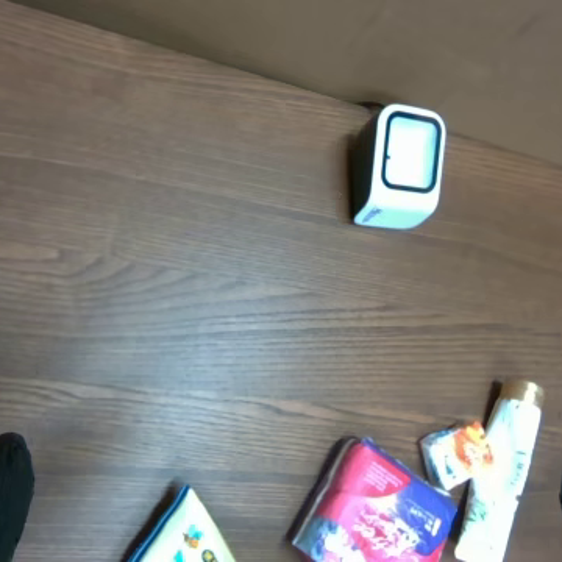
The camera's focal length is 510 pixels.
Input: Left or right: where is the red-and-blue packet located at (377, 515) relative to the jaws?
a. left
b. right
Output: b. right
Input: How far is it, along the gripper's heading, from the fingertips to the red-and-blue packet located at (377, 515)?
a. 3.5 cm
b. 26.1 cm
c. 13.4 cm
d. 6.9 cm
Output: b. 26.1 cm
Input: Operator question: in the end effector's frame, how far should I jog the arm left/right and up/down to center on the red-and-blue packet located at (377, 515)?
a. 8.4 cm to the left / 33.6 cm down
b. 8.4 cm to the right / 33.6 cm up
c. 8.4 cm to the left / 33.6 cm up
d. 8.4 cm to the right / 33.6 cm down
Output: d. 8.4 cm to the right / 33.6 cm down
